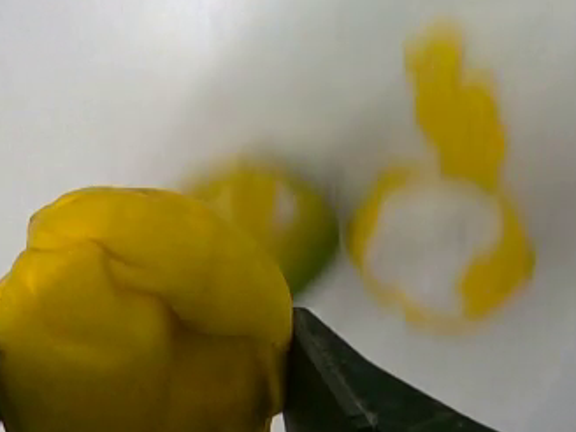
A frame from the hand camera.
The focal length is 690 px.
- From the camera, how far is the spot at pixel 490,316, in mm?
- 334 millimeters
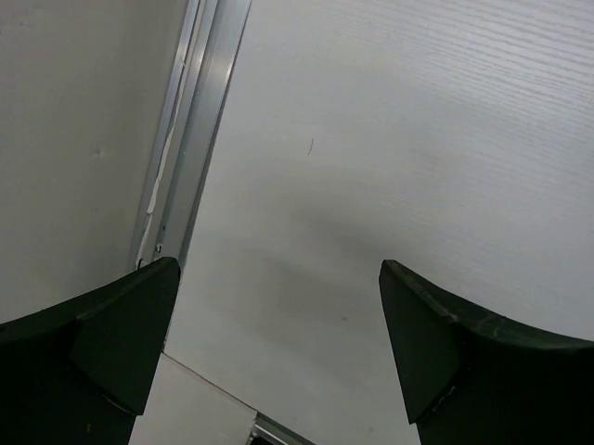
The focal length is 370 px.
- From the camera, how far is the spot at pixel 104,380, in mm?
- 94 millimeters
